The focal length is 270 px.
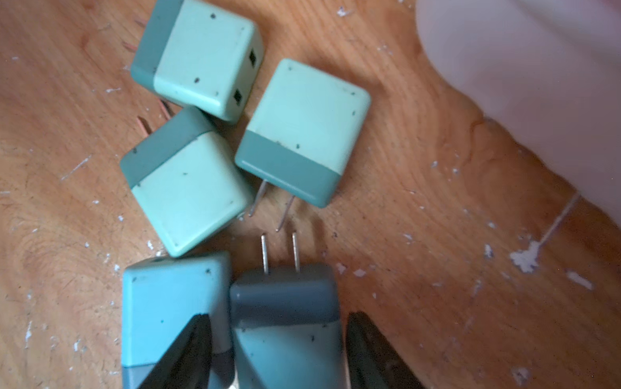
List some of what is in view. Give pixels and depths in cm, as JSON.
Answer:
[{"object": "white bin", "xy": [523, 67], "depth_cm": 8.2}, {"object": "bench", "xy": [30, 151], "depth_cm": 12.8}, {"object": "light blue plug", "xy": [285, 355], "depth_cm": 9.3}]

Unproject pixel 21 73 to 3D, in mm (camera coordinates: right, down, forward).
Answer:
(-165, -64, 129)

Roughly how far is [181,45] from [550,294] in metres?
0.180

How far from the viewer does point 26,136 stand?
0.128 metres

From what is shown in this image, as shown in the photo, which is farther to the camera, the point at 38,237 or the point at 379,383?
the point at 38,237

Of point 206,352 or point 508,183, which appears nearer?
point 206,352

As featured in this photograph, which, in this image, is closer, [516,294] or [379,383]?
[379,383]

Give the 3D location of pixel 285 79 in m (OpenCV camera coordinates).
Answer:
(-0.010, -0.042, 0.102)

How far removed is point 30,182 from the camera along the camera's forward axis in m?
0.128

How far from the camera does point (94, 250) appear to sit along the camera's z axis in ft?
0.417

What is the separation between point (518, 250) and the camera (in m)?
0.126

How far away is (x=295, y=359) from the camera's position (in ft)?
0.306

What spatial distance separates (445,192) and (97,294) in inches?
6.86

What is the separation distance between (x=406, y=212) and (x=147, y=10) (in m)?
0.164

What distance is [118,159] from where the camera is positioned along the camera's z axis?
5.03 inches

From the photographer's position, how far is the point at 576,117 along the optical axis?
85 mm

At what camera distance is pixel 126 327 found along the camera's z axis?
9.5 centimetres

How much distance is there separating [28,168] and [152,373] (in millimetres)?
141
